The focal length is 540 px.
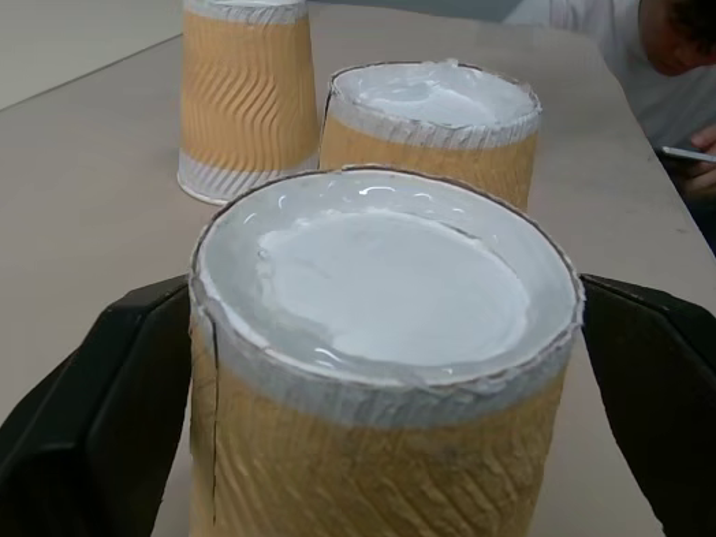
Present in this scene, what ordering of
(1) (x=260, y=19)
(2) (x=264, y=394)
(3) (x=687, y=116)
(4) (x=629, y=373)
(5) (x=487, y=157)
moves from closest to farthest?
(2) (x=264, y=394) → (4) (x=629, y=373) → (5) (x=487, y=157) → (1) (x=260, y=19) → (3) (x=687, y=116)

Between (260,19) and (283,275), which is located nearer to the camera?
(283,275)

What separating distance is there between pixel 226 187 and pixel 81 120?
5.28 inches

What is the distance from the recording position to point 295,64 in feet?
0.730

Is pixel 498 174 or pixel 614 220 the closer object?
pixel 498 174

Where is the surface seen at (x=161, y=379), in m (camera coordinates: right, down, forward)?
(-0.028, 0.016, 0.077)

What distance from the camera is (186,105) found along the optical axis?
0.229m

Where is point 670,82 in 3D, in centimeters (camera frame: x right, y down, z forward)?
(50.1, -29.9, 86.7)

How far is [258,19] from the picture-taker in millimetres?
206

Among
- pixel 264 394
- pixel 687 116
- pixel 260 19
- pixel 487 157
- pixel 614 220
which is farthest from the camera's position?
pixel 687 116

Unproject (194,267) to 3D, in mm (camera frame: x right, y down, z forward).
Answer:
(-21, 0, 69)

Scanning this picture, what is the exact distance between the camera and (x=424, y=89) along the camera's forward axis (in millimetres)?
142

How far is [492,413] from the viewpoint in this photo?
0.063 metres

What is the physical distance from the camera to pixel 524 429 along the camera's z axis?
0.070m

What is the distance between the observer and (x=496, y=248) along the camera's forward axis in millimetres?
86

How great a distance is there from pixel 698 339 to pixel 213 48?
0.197 metres

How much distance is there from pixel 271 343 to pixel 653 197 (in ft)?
0.924

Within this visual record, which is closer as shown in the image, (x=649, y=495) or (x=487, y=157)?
(x=649, y=495)

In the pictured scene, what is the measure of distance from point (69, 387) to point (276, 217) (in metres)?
0.038

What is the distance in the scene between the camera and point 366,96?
13.4 cm

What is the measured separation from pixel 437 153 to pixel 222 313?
0.234ft

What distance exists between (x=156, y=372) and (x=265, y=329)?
0.023 m

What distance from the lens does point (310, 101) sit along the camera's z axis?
239 millimetres
